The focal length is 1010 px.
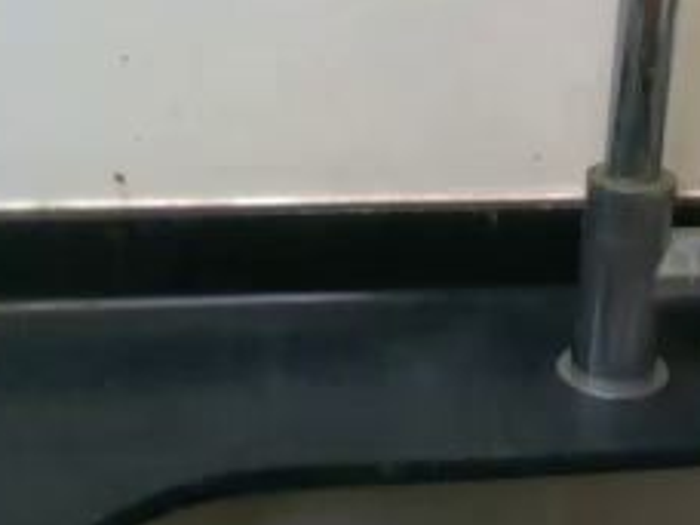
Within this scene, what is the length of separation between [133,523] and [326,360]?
12.1 cm

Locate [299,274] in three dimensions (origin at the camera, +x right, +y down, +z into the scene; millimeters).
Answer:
(-23, 6, 506)

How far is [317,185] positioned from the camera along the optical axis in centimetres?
50.6

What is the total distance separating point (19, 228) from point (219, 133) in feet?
0.341

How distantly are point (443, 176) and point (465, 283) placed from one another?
5.5 centimetres

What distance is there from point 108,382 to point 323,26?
187mm

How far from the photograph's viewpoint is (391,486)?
38.1 centimetres

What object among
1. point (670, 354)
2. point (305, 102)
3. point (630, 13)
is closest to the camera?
point (630, 13)

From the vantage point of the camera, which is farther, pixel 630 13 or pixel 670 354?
pixel 670 354

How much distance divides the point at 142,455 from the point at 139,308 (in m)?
0.119

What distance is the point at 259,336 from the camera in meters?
0.477

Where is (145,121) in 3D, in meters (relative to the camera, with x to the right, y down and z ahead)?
(-0.094, -0.067, 0.494)

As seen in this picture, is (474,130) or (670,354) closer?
(670,354)

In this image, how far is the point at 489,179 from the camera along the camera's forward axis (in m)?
0.503

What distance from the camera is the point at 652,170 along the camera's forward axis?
1.276 ft

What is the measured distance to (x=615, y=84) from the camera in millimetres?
386

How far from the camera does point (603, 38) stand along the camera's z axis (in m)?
0.472

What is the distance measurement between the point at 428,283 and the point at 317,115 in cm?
9.9

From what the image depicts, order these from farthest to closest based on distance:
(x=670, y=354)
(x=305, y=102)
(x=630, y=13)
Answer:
(x=305, y=102), (x=670, y=354), (x=630, y=13)

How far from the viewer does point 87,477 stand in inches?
15.54

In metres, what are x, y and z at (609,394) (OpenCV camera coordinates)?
(0.110, 0.056, 0.414)

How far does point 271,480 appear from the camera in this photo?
15.15 inches
